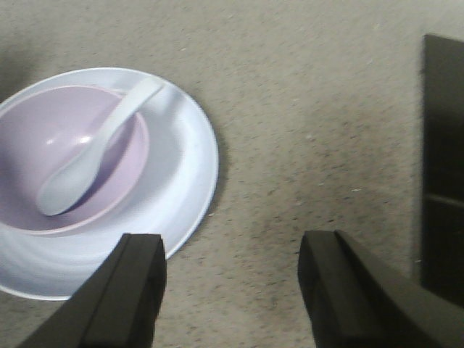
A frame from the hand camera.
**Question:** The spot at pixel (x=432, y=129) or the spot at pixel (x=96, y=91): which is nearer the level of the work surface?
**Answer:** the spot at pixel (x=432, y=129)

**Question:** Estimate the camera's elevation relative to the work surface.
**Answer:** 30.9 centimeters

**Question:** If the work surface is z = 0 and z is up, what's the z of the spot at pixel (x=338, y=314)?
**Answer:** 22.3 centimeters

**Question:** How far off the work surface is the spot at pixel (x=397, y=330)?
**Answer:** 23.3 centimeters

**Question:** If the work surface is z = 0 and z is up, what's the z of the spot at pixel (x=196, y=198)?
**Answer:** 1.9 centimeters

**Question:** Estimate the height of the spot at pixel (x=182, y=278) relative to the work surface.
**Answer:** 0.0 centimeters

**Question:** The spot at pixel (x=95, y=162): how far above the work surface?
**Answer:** 3.7 centimeters

